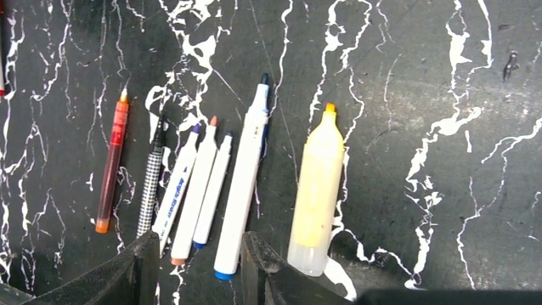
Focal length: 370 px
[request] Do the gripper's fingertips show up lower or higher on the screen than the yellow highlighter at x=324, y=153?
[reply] lower
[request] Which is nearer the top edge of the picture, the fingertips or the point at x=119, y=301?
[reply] the fingertips
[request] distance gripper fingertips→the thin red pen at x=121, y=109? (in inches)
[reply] 7.1
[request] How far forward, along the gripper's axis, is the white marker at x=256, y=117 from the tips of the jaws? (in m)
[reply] 0.105
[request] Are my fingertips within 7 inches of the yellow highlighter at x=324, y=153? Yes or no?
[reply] yes
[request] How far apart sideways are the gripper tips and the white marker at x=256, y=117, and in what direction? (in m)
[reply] right by 0.033
